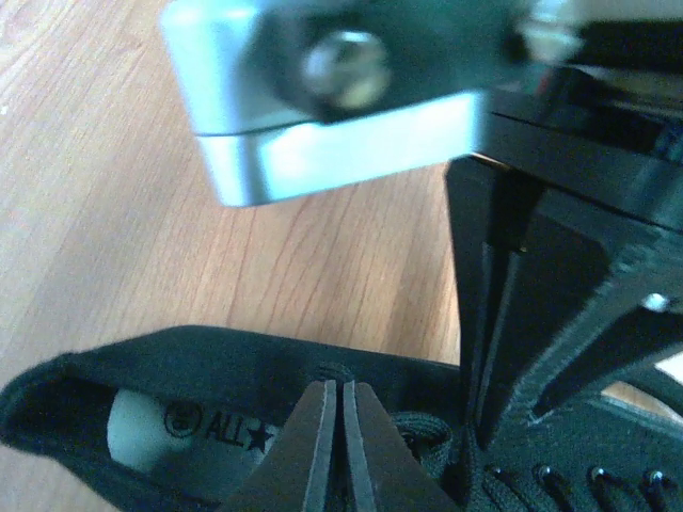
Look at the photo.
Suppose a hand presses on the camera-view left side of the eyelets seen at <546, 475> and shoves it sideways; will the eyelets seen at <546, 475> go toward the gripper or away from the gripper?
Away from the gripper.

Reading the image from right to left, which do you come to first, the eyelets seen at <546, 475> or the printed insole seen at <197, 425>?
The eyelets.

